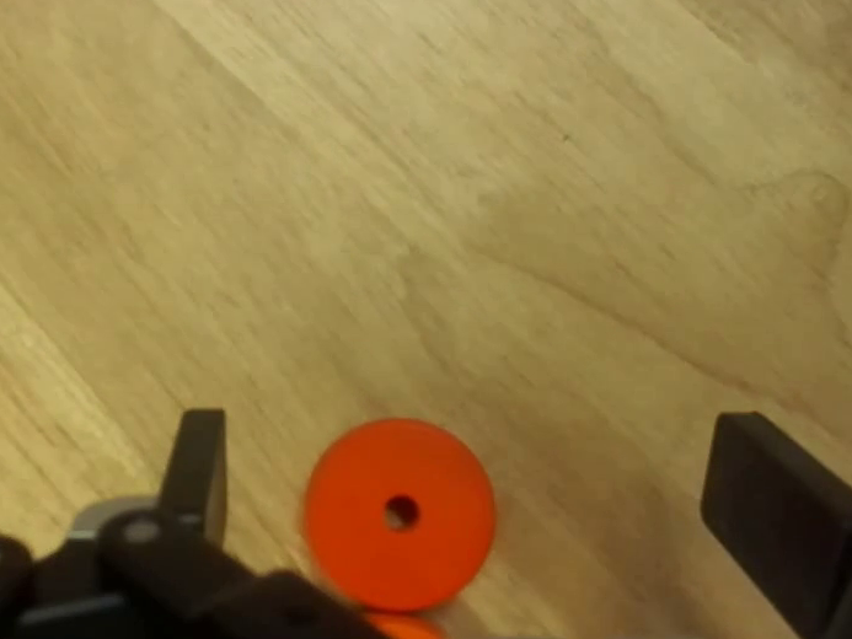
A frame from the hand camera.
<question>Looking at the picture, what's the actual width of the small red-orange disc at [397, 508] in centimetres? Round it.</question>
<answer>For the small red-orange disc at [397, 508], the width is 4 cm.</answer>
